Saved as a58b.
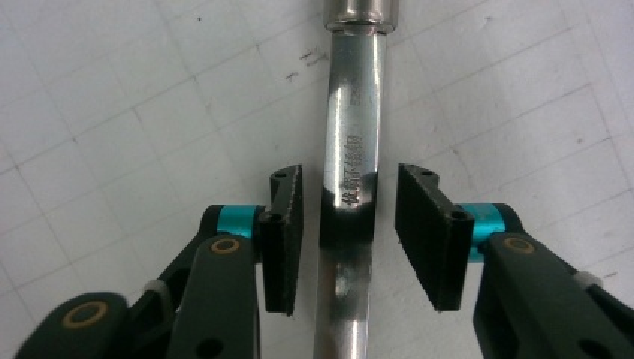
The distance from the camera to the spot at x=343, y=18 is 93mm.
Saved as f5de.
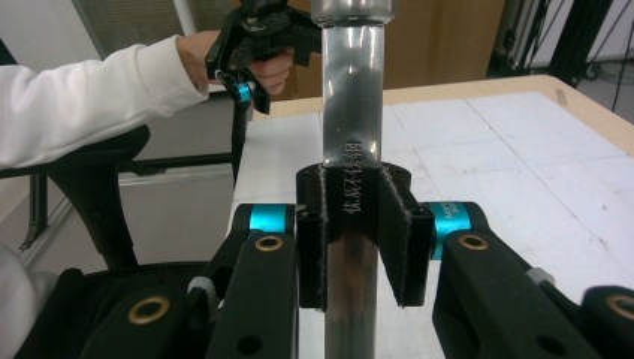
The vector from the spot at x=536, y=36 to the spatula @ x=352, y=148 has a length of 1360mm.
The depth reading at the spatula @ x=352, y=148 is 101mm.
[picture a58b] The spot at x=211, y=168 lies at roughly 112mm from the camera.
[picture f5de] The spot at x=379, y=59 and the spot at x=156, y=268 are 583mm apart.
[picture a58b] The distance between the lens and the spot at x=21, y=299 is 119mm.
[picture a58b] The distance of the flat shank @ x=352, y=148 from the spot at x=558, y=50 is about 76mm.
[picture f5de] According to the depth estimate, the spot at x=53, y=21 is 1898mm from the camera.
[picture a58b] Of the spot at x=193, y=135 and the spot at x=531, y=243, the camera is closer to the spot at x=531, y=243.
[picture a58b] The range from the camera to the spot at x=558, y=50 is 105mm.
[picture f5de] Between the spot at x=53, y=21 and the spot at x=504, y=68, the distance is 2717mm.
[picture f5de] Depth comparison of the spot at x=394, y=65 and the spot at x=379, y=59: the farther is the spot at x=394, y=65.
